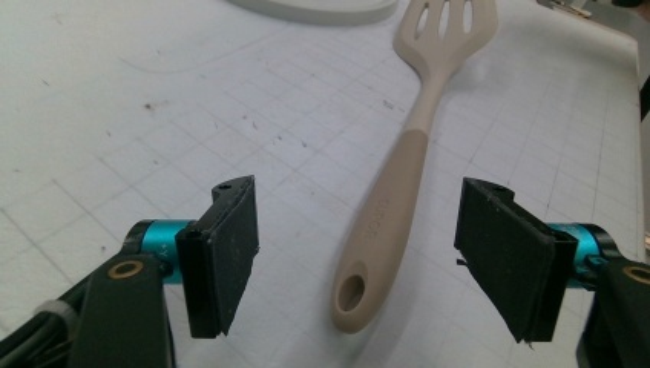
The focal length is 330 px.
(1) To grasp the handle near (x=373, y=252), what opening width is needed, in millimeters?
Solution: Close to 22 mm.
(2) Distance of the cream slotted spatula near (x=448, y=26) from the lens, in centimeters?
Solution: Close to 25.9 cm.
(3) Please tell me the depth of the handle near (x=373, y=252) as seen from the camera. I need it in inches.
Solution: It's 5.1 in away.
